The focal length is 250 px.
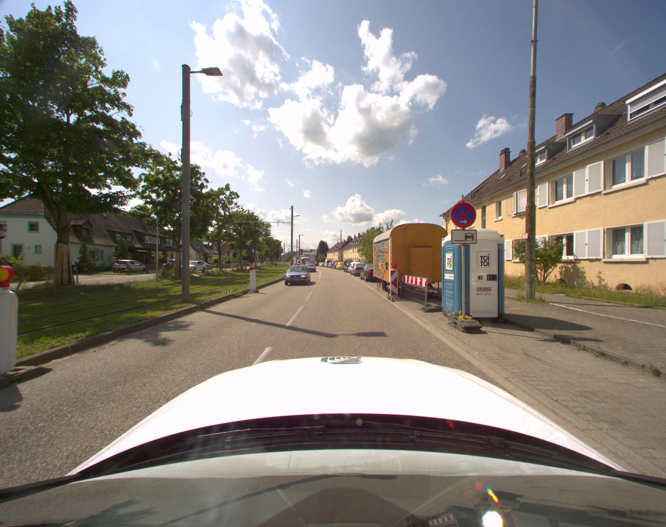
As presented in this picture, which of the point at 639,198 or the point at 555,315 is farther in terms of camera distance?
the point at 639,198

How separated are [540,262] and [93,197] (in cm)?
2440

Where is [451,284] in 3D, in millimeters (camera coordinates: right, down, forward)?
(2891, 557, 6336)

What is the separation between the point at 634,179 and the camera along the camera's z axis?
386 inches

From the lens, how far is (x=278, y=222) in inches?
1475

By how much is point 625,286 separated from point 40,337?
18.8 m

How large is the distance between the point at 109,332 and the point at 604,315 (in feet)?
37.9

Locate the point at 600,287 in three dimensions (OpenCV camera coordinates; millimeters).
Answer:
(9626, 923, 9114)

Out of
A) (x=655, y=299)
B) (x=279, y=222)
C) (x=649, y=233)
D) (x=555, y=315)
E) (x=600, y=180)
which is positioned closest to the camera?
(x=555, y=315)

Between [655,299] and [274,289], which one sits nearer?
[655,299]

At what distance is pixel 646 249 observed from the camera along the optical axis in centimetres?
929

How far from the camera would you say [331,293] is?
12112 mm

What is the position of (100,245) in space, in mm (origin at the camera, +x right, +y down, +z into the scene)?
(-28984, -1998, 30488)

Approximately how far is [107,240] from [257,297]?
34.0 metres

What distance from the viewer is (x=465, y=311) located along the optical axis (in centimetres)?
604

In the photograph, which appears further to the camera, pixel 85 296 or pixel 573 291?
pixel 85 296

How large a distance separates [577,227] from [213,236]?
34.8m

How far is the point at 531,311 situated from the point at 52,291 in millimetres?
19462

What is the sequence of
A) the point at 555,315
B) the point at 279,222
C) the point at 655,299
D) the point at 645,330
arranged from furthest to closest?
1. the point at 279,222
2. the point at 655,299
3. the point at 555,315
4. the point at 645,330

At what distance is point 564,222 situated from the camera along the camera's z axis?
12.6 m

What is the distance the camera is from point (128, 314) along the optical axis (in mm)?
7630

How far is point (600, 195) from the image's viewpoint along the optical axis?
10.9 meters

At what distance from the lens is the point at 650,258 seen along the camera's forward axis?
9202 mm
